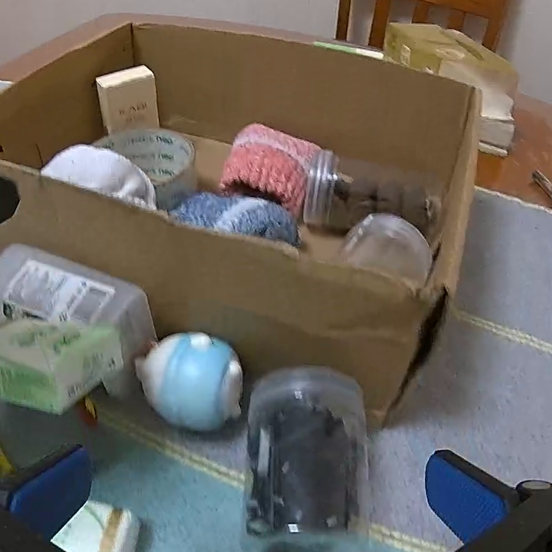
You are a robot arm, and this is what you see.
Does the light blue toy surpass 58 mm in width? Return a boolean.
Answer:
False
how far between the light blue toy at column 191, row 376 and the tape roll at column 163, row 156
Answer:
208 mm
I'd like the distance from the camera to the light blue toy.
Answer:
229 mm
